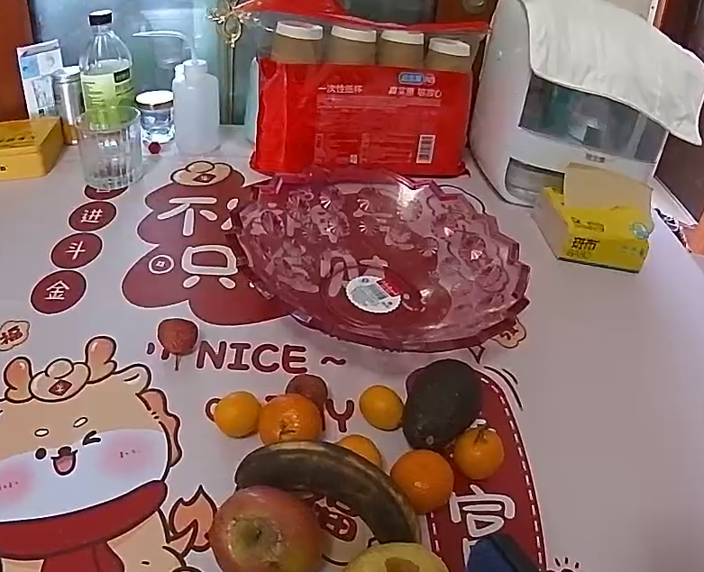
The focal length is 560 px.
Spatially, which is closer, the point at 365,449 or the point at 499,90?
the point at 365,449

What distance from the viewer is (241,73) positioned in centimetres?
80.1

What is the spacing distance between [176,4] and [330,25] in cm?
26.3

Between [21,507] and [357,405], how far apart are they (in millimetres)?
271

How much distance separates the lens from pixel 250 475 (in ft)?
1.114

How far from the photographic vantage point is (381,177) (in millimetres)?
608

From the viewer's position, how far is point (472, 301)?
1.701 feet

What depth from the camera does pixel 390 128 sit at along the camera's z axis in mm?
692

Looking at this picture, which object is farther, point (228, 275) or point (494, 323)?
point (228, 275)

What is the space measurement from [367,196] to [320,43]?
0.198 metres

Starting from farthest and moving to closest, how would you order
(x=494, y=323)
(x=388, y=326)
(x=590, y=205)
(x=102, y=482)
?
(x=590, y=205) > (x=388, y=326) > (x=494, y=323) > (x=102, y=482)

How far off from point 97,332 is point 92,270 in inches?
3.71

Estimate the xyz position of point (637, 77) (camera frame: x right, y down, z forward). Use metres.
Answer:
(0.375, -0.274, 0.610)

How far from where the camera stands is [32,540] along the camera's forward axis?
296 millimetres

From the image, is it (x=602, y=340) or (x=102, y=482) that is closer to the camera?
(x=102, y=482)

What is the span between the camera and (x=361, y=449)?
366mm

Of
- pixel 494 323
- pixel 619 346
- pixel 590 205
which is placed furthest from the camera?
pixel 590 205

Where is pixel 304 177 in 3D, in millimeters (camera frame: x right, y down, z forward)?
(-47, -115, 581)

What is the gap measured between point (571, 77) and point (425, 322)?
357 mm

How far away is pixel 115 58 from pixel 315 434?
0.589m

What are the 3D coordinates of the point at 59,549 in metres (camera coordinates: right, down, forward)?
(-0.189, 0.172, 0.297)

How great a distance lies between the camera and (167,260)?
0.542 m

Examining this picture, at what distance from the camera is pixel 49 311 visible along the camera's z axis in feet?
1.519
